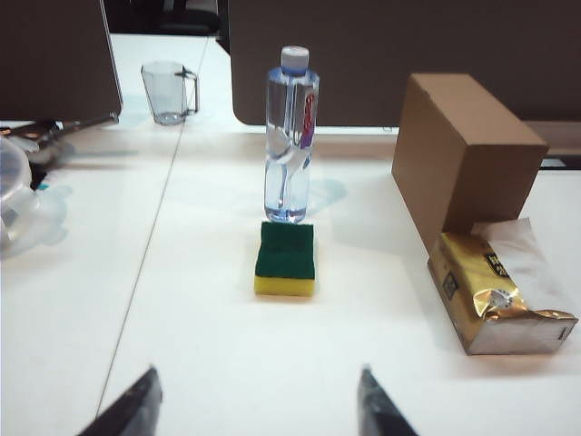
Looking at this photo, is the point at x=467, y=327 farther from the camera than the yellow sponge?
nope
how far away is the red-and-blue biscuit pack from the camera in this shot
not in this picture
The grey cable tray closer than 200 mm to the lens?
not in view
Point to the upright brown cardboard box.
x=464, y=153
I want to know how far the silvery tissue pack is from the camera.
414 mm
